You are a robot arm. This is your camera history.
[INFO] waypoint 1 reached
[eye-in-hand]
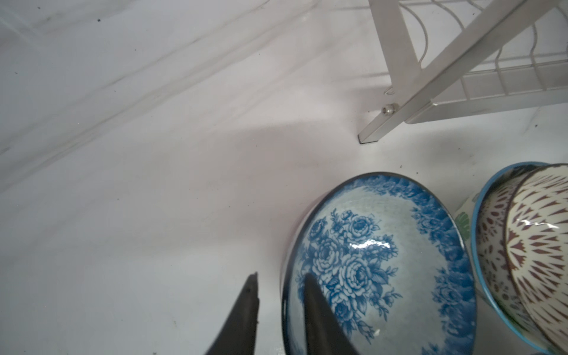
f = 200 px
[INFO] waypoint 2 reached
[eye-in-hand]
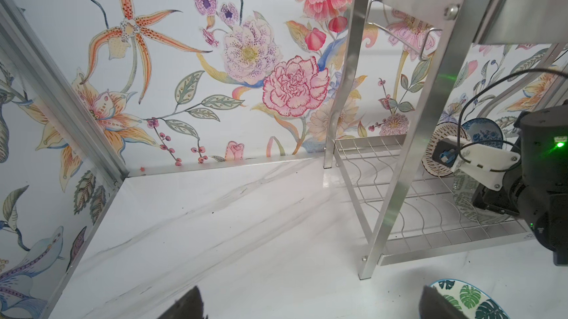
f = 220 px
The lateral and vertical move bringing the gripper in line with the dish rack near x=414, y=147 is 9.7 cm right and 1.8 cm up.
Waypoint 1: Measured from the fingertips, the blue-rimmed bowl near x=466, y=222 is 15.1 cm away.
